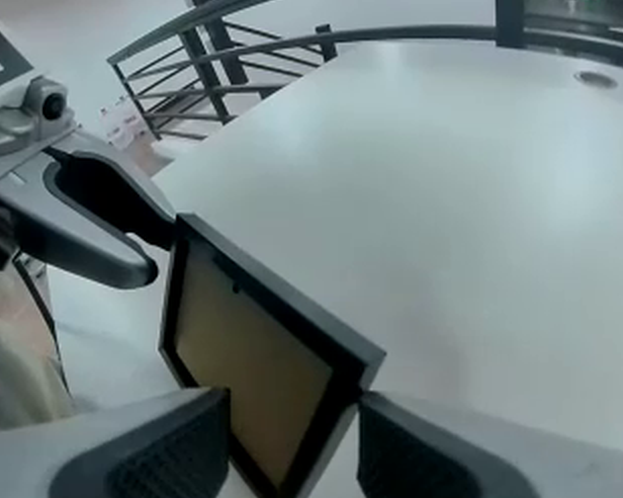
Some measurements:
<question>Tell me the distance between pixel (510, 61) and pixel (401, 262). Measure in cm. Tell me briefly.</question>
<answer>Pixel (510, 61) and pixel (401, 262) are 45.5 cm apart.</answer>
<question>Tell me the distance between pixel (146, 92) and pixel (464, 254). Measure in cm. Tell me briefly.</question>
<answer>Pixel (146, 92) and pixel (464, 254) are 301.0 cm apart.</answer>
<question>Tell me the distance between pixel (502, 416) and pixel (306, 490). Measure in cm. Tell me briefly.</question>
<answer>Pixel (502, 416) and pixel (306, 490) are 10.8 cm apart.</answer>
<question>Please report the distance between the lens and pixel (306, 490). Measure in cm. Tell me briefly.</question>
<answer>Measured from the camera, pixel (306, 490) is 11.9 cm away.</answer>
